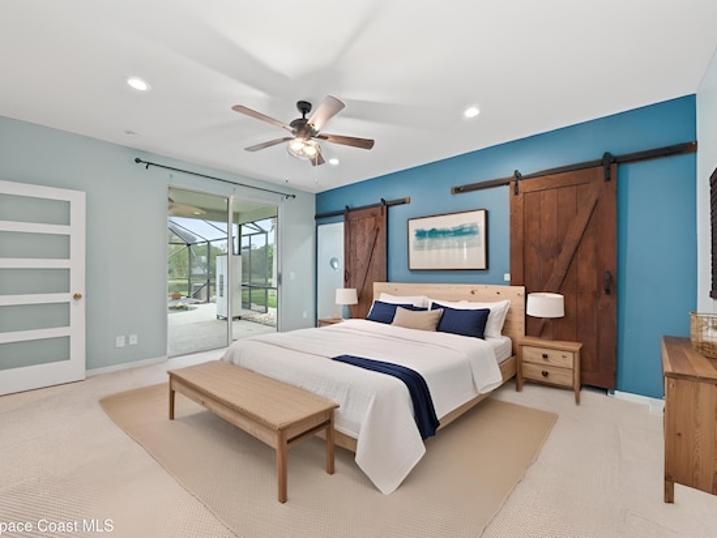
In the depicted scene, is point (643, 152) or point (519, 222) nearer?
point (643, 152)

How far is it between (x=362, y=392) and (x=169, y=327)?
4263 millimetres

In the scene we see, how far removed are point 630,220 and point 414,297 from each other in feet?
8.10

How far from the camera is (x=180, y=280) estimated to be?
506 cm

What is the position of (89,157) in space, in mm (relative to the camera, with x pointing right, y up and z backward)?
(-3201, 1324, -3993)

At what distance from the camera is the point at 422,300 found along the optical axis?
4.58 meters

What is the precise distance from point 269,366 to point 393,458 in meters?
1.23

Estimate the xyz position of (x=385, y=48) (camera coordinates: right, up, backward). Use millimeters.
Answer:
(189, 1548, -2408)

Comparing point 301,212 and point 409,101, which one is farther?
point 301,212

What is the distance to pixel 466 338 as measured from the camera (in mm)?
3449

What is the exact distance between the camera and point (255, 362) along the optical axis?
113 inches

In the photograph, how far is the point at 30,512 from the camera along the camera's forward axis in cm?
176

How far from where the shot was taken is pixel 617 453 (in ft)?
7.83

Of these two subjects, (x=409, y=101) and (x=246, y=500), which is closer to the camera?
(x=246, y=500)

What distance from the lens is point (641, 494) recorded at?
1952 mm

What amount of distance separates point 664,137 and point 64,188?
6193 millimetres

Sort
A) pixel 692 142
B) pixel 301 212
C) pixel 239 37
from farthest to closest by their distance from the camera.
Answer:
pixel 301 212, pixel 692 142, pixel 239 37

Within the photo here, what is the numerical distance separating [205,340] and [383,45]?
4892mm

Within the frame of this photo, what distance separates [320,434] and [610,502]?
1733 millimetres

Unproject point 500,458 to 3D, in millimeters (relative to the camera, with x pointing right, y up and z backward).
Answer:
(971, -1303, -2324)

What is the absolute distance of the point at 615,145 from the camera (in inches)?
136

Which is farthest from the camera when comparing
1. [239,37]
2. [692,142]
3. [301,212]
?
[301,212]

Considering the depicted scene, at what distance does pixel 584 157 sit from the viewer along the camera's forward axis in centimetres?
363
